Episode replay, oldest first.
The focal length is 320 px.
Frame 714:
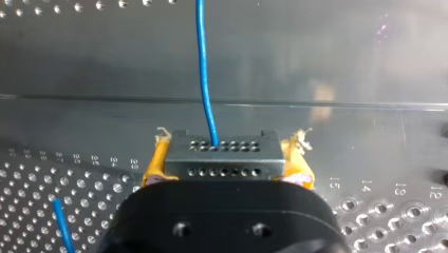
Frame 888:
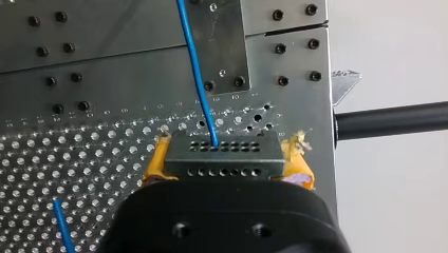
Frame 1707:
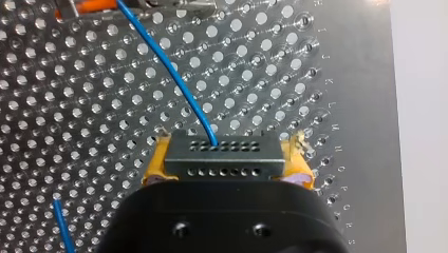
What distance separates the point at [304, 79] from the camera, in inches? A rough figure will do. 10 in.
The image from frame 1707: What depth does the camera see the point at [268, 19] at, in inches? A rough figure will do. 10 in.
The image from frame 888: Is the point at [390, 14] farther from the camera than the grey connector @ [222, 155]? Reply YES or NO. YES.
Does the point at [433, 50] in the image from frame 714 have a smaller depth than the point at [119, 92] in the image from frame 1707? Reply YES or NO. YES.
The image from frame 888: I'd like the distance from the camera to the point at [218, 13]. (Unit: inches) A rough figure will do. 12 in.
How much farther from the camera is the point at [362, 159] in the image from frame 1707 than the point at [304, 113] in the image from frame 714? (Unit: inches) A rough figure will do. 3 in.
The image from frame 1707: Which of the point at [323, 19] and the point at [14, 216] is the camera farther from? The point at [14, 216].
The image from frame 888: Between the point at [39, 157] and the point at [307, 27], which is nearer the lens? The point at [307, 27].
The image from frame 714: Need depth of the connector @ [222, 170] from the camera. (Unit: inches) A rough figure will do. 5 in.
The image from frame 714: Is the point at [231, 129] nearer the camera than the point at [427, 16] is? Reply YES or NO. NO.
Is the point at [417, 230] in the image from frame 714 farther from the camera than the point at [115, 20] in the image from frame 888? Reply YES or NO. NO.
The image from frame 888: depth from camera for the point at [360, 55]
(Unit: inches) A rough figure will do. 13 in.
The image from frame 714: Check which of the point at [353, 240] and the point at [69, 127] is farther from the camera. The point at [69, 127].
